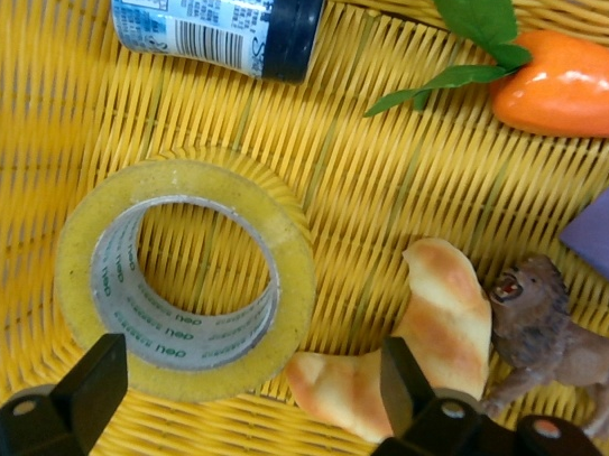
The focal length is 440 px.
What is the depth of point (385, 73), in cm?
21.0
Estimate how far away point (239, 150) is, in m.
0.224
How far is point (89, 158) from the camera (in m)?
0.223
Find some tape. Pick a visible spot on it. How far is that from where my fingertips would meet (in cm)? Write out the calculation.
Where the fingertips would meet: pixel (257, 346), depth ≈ 16.4 cm
Tape: pixel (190, 357), depth ≈ 20.2 cm
Forward = object depth − fingertip depth = 20.2 − 16.4 = 3.8 cm
Right of the fingertips ≈ -3.4 cm
Down from the fingertips ≈ 1.9 cm
Distance = √(forward² + right² + down²) = √(3.8² + (-3.4)² + 1.9²) = 5.4 cm
